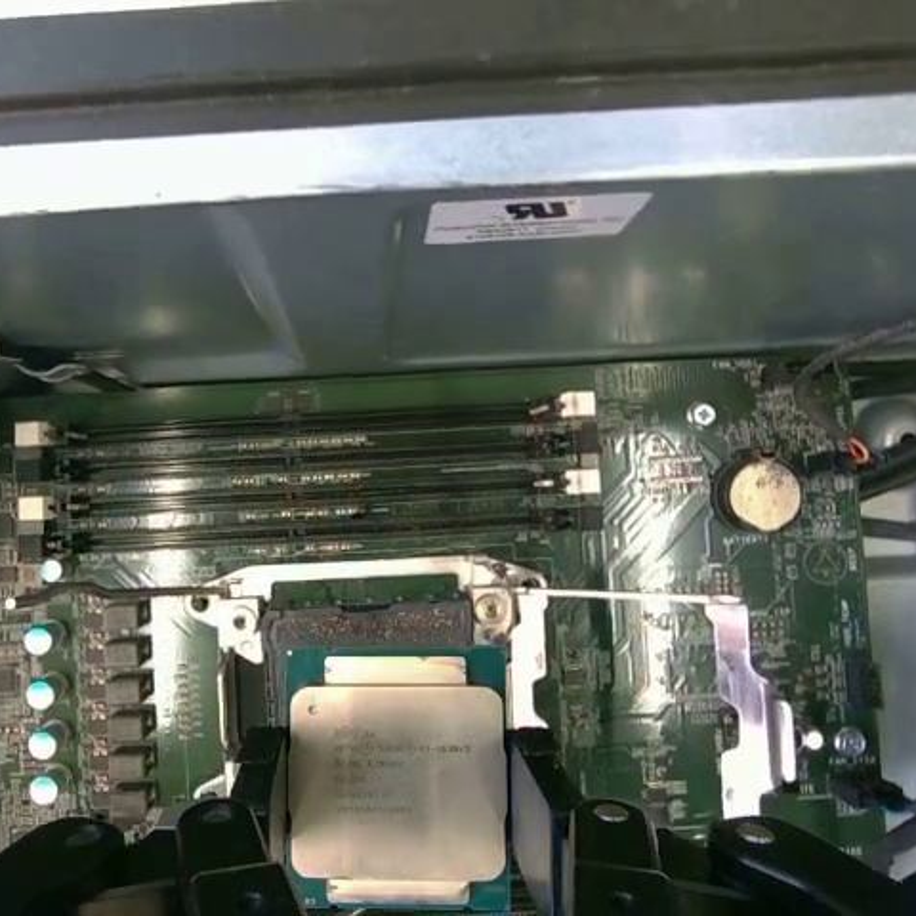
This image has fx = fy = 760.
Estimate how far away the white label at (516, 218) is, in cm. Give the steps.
True size ~ 3.0 cm
Endpoints: (429, 223), (638, 212)
Size in pixels = sqrt((638 - 429)**2 + (223 - 212)**2) = 209 px
Depth = focal length * true size / size in pixels = 760 * 3.0 / 209 = 10.9 cm
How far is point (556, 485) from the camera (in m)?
0.208
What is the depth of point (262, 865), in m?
0.095
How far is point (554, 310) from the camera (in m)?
0.165
